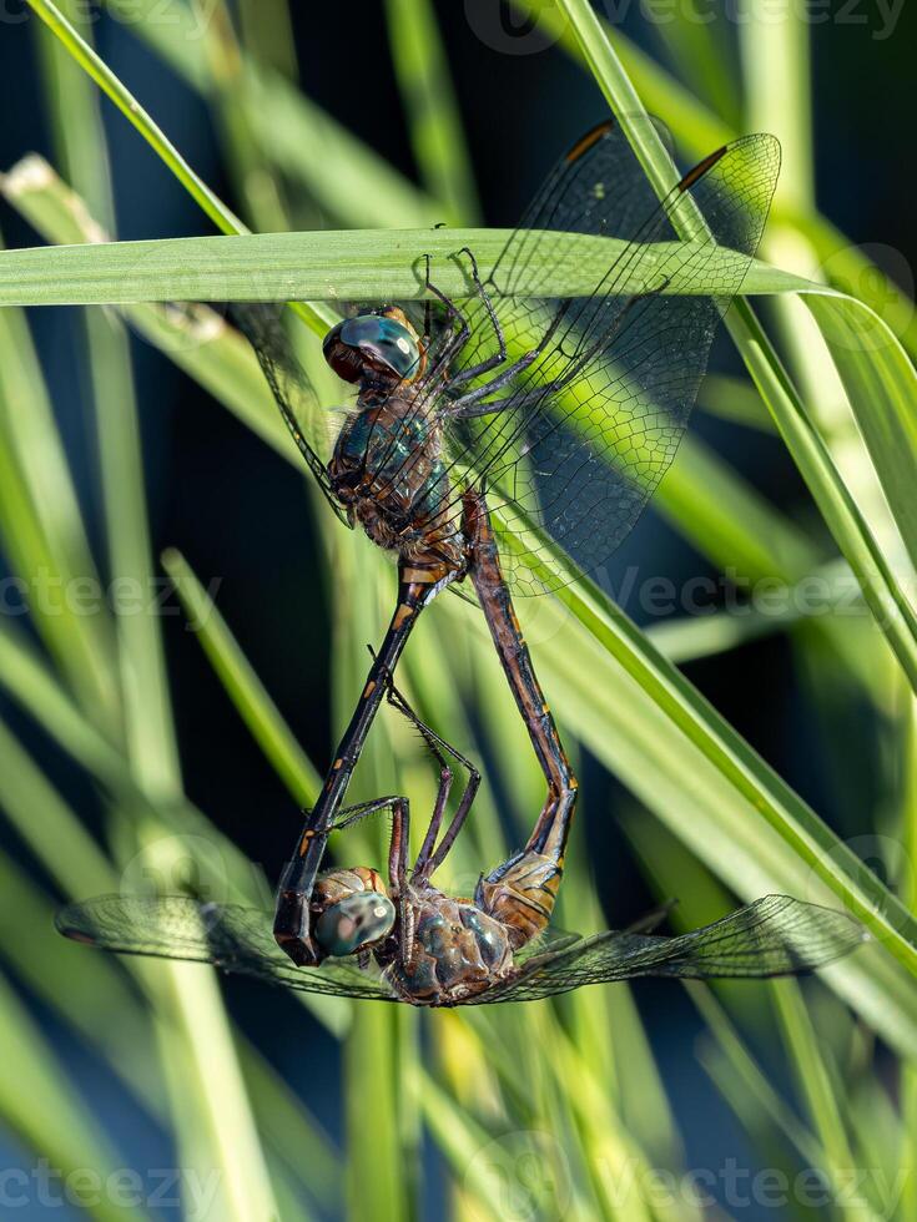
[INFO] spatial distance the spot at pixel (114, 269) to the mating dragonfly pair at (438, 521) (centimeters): 2.3
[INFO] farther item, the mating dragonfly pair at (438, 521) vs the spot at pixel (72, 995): spot at pixel (72, 995)
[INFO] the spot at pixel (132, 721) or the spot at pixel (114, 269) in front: spot at pixel (114, 269)
